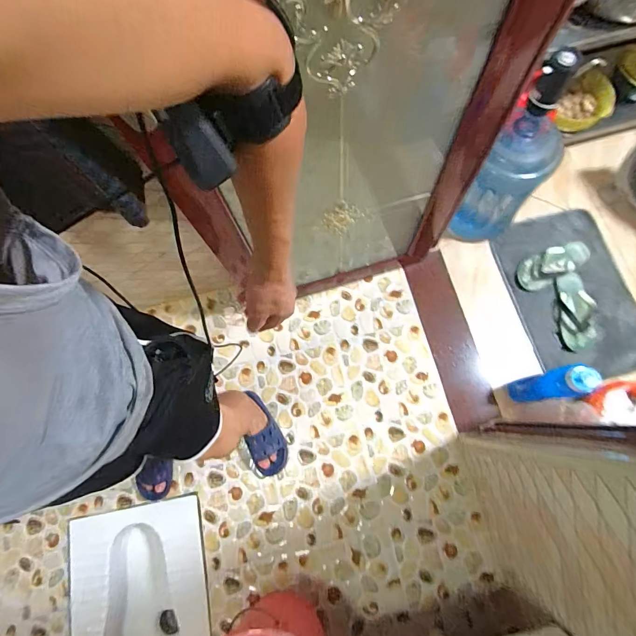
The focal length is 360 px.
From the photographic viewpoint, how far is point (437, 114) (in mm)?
1441

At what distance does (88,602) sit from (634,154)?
2.25 m

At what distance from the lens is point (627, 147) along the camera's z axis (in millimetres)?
1372

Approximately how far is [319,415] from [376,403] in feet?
0.64

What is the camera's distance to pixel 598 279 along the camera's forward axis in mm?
1259

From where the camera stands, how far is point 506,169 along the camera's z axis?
1021mm

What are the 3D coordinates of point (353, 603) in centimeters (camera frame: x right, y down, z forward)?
(10.4, 83.0, 105.8)

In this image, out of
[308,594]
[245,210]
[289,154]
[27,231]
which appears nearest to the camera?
[27,231]

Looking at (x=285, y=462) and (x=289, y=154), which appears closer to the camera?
(x=289, y=154)

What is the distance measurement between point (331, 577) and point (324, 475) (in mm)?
279

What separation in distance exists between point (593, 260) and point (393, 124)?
931mm

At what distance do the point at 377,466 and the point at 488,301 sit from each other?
0.66 metres

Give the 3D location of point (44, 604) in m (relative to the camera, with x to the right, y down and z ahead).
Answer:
(-0.820, 0.859, 1.090)

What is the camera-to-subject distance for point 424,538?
1108mm

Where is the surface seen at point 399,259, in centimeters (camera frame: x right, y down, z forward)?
(28.4, -20.3, 126.2)

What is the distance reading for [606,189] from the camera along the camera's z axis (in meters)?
1.38

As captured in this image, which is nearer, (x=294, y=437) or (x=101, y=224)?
(x=101, y=224)

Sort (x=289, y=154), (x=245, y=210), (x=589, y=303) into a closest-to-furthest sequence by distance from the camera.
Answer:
1. (x=289, y=154)
2. (x=245, y=210)
3. (x=589, y=303)

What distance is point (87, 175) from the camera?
54.9 centimetres

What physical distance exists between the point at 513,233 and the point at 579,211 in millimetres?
224

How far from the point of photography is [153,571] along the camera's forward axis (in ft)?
3.75

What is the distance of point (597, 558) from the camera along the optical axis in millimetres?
592
